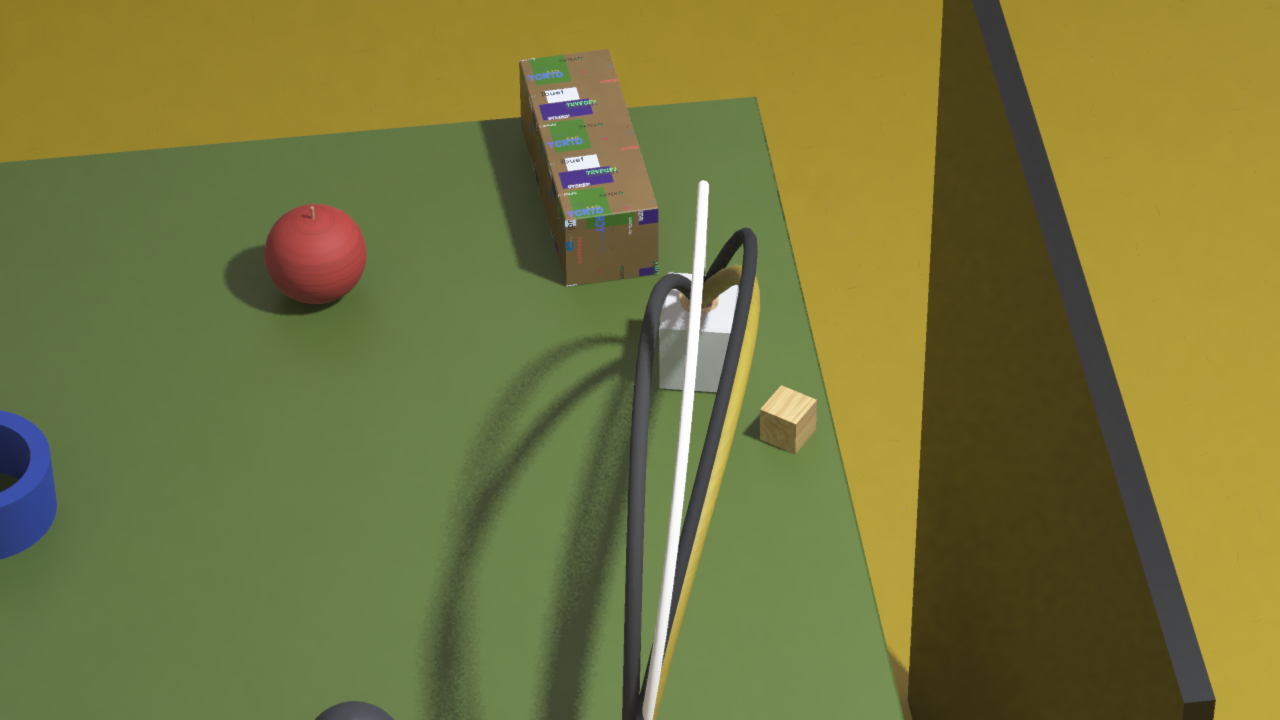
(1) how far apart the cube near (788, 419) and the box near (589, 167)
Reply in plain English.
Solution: Straight-line distance, the cube near (788, 419) to the box near (589, 167): 0.9 feet.
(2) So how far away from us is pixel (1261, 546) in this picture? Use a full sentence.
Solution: From the viewpoint of this photo, pixel (1261, 546) is 13.2 feet away.
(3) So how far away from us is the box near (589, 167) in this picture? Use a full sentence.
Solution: Measured from the camera, the box near (589, 167) is 10.6 feet away.
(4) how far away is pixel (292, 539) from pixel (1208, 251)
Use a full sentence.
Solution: Pixel (1208, 251) and pixel (292, 539) sit about 5.0 feet from each other.
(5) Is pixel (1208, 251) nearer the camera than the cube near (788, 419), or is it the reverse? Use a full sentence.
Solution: Of pixel (1208, 251) and the cube near (788, 419), the camera is closer to the cube near (788, 419).
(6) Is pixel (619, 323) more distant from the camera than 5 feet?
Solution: Yes.
